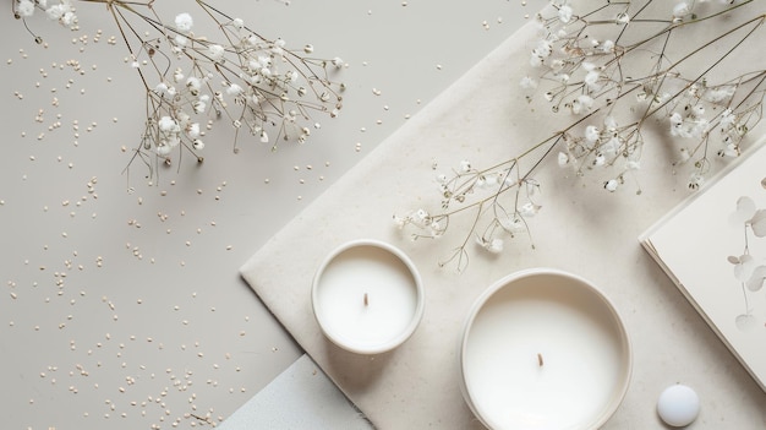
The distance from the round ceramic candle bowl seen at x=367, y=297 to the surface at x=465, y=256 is 6.5 centimeters.
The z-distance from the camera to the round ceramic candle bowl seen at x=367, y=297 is 67.8 centimeters.
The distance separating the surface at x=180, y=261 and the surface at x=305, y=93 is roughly 12.4 centimeters.
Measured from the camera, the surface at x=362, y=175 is 70.2 centimeters away.
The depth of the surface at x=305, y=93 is 70.6 centimeters.
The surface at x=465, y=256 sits 69.9 centimeters from the camera.
